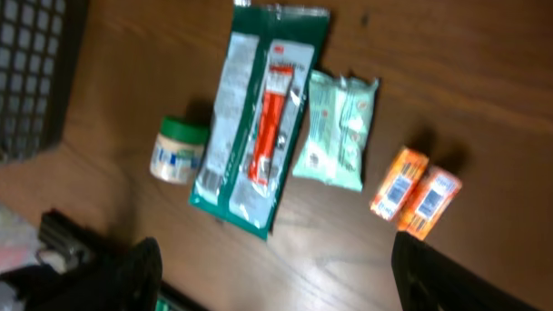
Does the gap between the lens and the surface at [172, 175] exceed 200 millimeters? yes
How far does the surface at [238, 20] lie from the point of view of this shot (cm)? About 40.3 centimeters from the camera.
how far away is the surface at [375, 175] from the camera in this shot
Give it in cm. 35.7 centimeters or so.
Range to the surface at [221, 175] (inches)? Looks like 16.5 inches.
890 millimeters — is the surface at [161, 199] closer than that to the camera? yes
